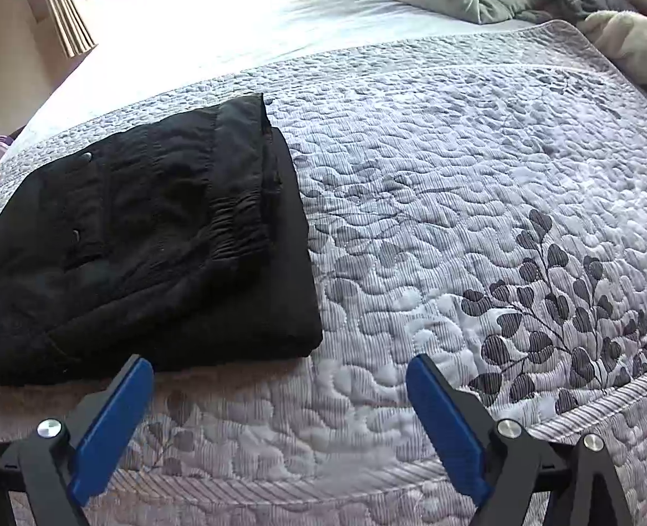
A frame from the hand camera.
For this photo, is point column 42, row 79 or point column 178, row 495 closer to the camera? point column 178, row 495
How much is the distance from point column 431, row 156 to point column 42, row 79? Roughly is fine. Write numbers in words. two hundred forty-eight centimetres
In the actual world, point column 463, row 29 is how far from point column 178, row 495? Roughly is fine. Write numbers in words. eighty-six centimetres
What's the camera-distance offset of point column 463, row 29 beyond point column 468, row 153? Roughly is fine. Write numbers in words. twenty-five centimetres
